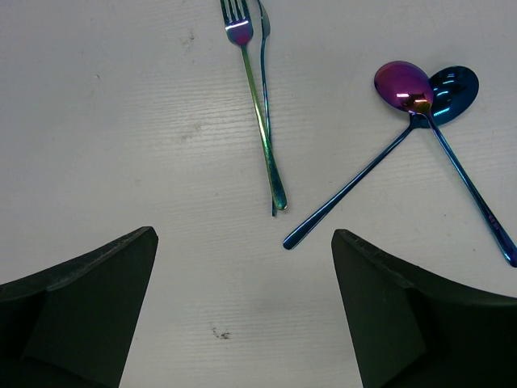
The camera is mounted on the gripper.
Is the gripper more to the left than the fork at 236,14 is? Write 1 for yes and 0 for no.
0
How far apart sideways are the gripper tips and the purple spoon, and in what direction?
12.6 centimetres to the right
Compute the distance along the gripper's forward axis from the finger tips to the fork at 236,14.
About 21.9 centimetres
What's the distance to the purple spoon from the camera position?
About 25.8 centimetres
